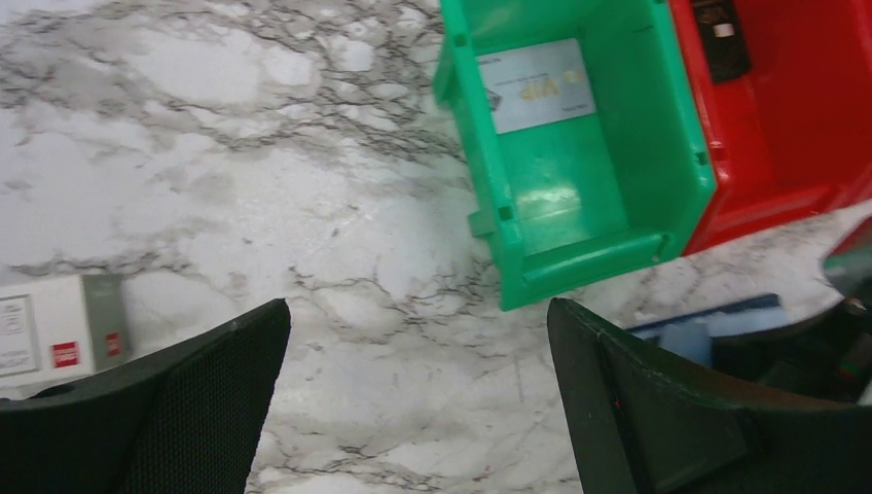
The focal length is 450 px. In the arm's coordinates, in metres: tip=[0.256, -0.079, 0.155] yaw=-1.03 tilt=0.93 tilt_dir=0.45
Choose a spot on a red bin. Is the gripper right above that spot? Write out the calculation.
Red bin: at (786, 117)
Spot straight below the gripper: (397, 291)
Gap right in the image ≈ 0.266 m
Gap up in the image ≈ 0.120 m
Image right, in the arm's axes = (cos(yaw), sin(yaw)) = (cos(-1.03), sin(-1.03)) = (0.515, -0.857)
Image up, in the arm's axes = (-sin(yaw), cos(yaw)) = (0.857, 0.515)
Move = gap right × image right + gap up × image up = 0.266 × (0.515, -0.857) + 0.120 × (0.857, 0.515) = (0.240, -0.166) m
Goal = tip + move = (0.256, -0.079) + (0.240, -0.166) = (0.496, -0.245) m
Length of the move = √(0.240² + (-0.166)²) = 0.292 m
Lined up (within 0.02 m)? 0.292 ≥ 0.02, so no
